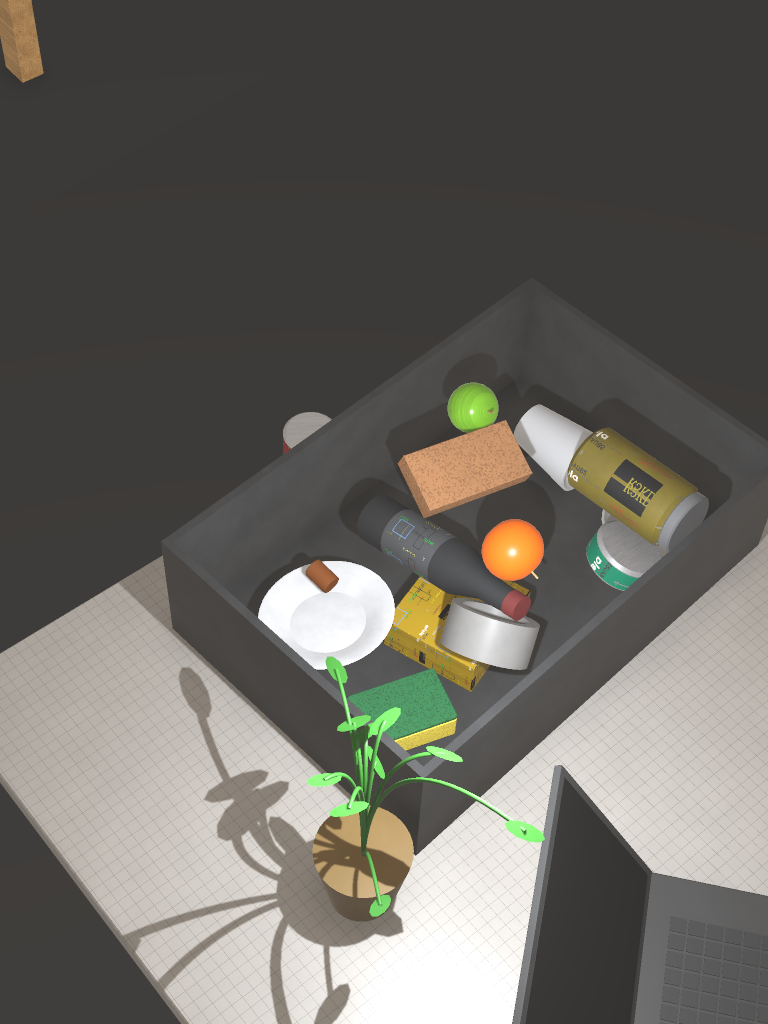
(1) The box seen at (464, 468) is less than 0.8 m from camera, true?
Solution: Nope.
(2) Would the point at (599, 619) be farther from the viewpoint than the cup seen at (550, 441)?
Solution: Nope.
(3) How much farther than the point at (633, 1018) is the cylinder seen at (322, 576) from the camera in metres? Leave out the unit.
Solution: 0.27
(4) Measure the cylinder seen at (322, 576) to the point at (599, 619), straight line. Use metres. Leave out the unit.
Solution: 0.34
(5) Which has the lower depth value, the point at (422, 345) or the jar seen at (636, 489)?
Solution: jar seen at (636, 489)
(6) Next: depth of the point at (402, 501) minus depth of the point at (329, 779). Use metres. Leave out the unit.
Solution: 0.56
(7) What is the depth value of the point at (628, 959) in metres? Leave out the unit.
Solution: 1.61
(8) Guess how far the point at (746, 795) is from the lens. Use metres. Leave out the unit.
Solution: 1.77
